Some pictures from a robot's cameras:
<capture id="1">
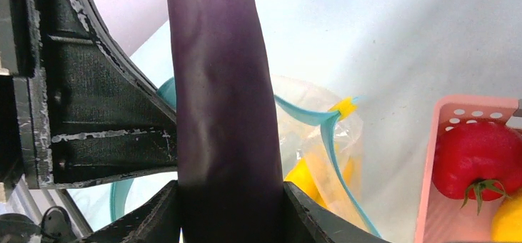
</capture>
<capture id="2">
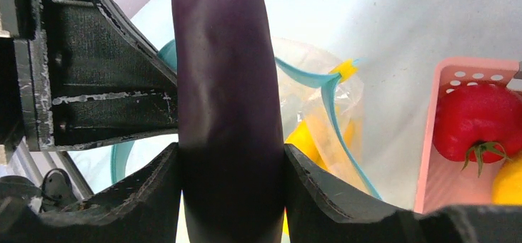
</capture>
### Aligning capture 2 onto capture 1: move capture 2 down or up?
Down.

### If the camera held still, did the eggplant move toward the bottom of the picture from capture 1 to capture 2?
No.

